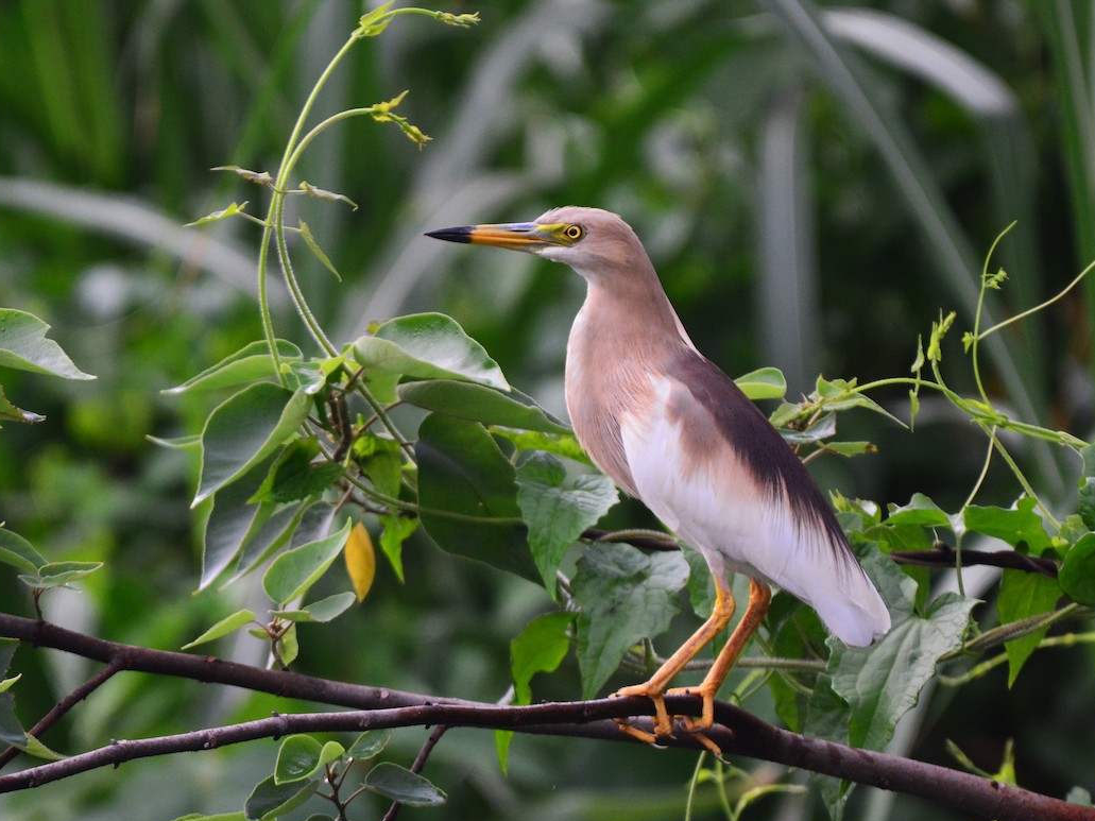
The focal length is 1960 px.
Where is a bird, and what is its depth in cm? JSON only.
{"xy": [686, 451], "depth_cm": 101.7}
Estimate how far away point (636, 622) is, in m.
0.955
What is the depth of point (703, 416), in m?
1.030
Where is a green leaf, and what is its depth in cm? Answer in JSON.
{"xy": [894, 653], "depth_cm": 94.2}
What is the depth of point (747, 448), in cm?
102.3
